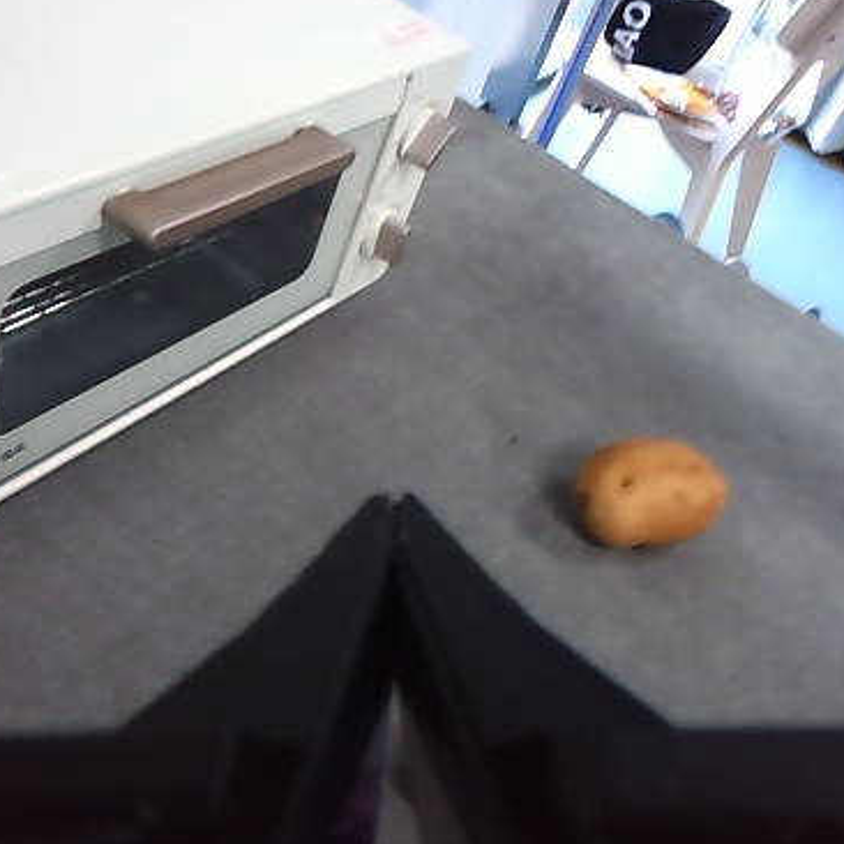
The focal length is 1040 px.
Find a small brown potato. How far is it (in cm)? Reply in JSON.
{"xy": [646, 490], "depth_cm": 59.3}
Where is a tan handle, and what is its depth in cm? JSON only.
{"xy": [167, 215], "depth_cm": 41.0}
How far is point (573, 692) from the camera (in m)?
0.08
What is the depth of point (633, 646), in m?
0.57
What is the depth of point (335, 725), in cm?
8.5
